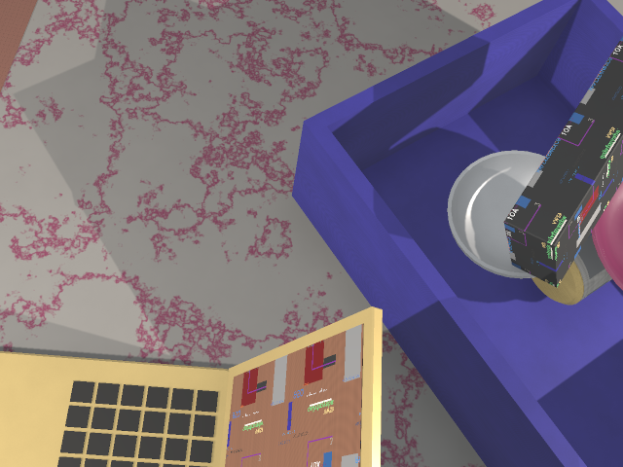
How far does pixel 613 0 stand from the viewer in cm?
84.2

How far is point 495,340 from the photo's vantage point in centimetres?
65.5

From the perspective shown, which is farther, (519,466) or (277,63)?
(277,63)

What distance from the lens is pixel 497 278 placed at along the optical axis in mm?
680

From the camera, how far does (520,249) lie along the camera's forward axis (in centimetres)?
55.5

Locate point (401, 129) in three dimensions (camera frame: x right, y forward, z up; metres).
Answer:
(0.080, 0.688, 0.092)

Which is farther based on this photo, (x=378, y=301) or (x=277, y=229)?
(x=277, y=229)

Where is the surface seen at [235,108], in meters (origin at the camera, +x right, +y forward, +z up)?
(-0.072, 0.734, 0.118)

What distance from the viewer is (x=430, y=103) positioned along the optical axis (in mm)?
678

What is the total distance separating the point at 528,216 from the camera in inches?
20.52

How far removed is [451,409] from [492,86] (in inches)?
12.10

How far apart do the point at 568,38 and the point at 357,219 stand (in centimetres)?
29.4

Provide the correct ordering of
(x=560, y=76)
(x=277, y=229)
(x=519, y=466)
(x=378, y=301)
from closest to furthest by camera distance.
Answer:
1. (x=519, y=466)
2. (x=378, y=301)
3. (x=277, y=229)
4. (x=560, y=76)

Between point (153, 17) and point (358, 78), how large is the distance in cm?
21.3

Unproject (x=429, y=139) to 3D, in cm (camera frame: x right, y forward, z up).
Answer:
(11.2, 73.7, 8.9)

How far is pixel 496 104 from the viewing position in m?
0.762

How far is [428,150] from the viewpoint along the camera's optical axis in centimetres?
73.1

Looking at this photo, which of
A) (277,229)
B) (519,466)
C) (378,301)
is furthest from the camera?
(277,229)

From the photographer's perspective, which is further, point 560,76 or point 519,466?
point 560,76

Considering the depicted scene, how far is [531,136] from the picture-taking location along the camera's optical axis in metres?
0.750

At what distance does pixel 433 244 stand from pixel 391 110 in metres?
0.129

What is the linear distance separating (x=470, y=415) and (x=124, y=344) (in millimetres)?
279

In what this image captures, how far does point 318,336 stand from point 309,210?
18.6 centimetres
